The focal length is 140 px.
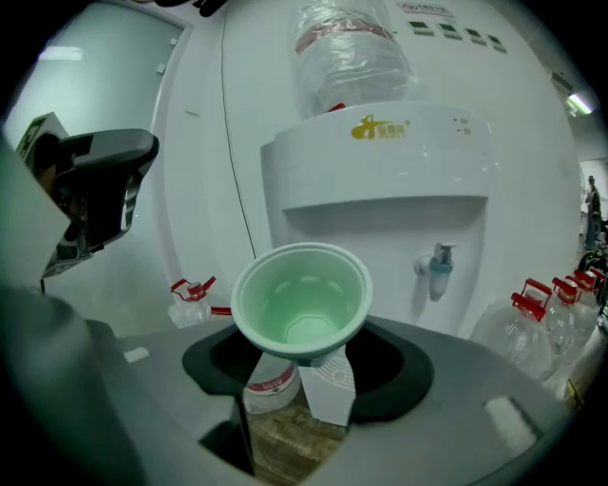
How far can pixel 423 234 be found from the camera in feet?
0.472

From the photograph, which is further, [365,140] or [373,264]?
[373,264]

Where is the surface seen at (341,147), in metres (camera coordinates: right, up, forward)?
(0.039, 0.099, 0.133)

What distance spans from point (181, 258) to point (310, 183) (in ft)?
2.442

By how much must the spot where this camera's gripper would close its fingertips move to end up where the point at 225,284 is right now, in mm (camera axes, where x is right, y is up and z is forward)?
(-455, -201, 658)

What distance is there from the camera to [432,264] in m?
0.120

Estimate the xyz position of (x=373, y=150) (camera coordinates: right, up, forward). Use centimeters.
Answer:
(7.0, 9.1, 12.1)

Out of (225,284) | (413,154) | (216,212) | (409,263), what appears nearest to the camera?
(413,154)

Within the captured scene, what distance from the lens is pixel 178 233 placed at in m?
0.558

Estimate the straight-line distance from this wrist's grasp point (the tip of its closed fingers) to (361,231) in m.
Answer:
0.122

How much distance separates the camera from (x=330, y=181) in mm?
146

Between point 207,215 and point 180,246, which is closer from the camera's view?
point 180,246

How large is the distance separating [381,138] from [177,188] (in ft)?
2.723

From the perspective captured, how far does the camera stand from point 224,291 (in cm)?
75.2

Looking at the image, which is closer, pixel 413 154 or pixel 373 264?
pixel 413 154

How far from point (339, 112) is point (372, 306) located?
0.255 metres

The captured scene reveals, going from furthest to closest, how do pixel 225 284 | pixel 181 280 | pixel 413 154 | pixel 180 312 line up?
1. pixel 225 284
2. pixel 181 280
3. pixel 180 312
4. pixel 413 154

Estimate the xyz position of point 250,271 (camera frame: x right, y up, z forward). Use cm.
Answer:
(-3.2, -1.8, 8.2)

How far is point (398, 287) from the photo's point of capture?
17.0 cm

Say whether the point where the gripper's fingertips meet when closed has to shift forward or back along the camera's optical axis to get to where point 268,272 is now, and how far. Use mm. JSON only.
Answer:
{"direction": "back", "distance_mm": 20}

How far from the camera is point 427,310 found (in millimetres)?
159

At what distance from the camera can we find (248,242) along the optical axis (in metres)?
0.605

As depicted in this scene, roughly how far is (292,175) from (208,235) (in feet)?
2.412

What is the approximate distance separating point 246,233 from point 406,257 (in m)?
0.582

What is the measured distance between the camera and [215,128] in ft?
1.798

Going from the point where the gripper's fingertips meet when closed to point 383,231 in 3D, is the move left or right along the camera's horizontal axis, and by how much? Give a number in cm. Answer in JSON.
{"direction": "right", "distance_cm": 10.4}

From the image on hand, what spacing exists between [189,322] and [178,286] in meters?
0.171
